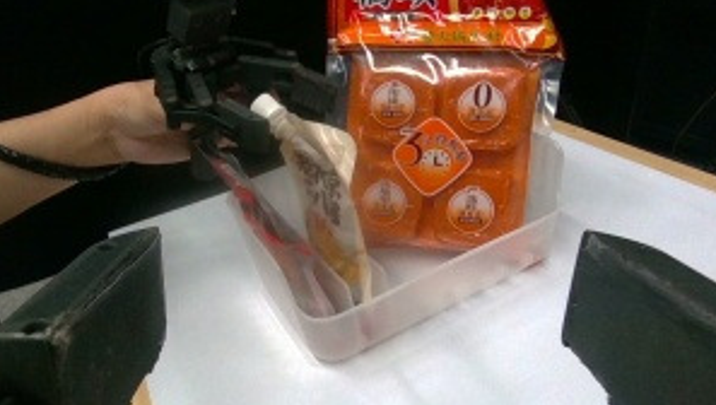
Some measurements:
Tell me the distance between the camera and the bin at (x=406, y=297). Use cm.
Around 35.8 cm.
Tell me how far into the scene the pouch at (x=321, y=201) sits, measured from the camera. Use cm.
Around 33.9 cm.
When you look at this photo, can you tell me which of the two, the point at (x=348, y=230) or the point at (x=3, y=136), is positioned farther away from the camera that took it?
The point at (x=3, y=136).
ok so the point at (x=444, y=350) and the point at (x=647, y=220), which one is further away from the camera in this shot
The point at (x=647, y=220).
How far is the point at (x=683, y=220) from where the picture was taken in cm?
Around 45.8 cm.
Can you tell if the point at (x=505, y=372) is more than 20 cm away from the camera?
Yes.
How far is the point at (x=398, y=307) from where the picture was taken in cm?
Around 36.2 cm.
